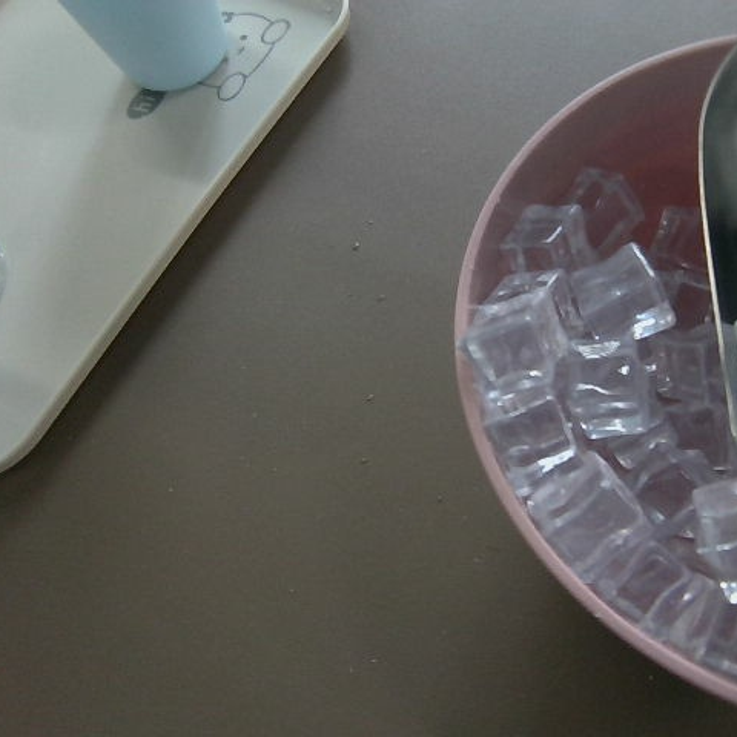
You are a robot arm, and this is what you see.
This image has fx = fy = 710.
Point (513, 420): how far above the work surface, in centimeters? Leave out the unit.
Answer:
8.9
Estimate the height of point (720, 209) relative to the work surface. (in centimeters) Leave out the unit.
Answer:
10.4
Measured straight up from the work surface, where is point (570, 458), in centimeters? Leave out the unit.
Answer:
8.1
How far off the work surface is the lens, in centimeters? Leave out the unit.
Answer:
27.1
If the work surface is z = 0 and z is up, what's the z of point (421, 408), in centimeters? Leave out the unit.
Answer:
0.0
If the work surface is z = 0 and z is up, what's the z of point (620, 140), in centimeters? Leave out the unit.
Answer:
7.8
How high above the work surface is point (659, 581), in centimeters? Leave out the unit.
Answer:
8.1
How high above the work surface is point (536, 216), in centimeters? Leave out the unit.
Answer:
8.0
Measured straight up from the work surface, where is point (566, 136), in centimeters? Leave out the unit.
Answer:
8.9
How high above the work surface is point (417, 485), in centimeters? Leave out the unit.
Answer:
0.0
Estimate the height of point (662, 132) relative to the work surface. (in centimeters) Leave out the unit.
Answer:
7.5
